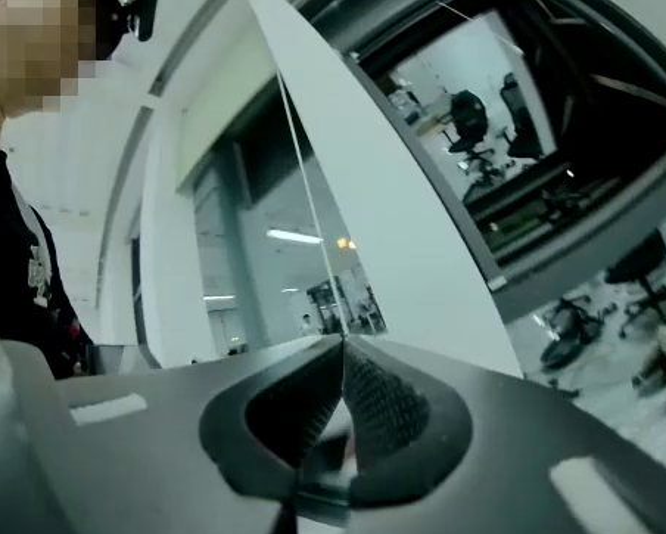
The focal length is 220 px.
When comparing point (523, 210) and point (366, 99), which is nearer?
point (366, 99)

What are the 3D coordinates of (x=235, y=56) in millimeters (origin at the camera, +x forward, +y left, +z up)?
(708, 480, 937)

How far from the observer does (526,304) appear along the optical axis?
344mm

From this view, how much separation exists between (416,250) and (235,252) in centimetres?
103.2

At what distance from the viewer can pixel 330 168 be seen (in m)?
0.232

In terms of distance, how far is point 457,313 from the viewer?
0.159 metres

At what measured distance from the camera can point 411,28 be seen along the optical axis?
402 mm

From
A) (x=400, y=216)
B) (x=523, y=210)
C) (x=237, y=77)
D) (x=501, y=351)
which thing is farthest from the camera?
(x=523, y=210)

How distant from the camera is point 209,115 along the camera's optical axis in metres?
0.769

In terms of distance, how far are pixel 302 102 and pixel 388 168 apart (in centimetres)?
18.1

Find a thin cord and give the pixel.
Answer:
[307, 198]

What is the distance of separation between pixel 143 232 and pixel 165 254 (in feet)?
0.725

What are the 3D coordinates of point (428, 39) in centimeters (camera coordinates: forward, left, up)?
(46.1, -30.9, 74.1)

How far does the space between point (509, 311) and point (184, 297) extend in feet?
3.152

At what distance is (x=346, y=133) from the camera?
0.713 ft

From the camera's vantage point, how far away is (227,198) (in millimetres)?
1132

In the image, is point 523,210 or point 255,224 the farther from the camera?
point 255,224

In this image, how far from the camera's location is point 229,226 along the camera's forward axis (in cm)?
108.1
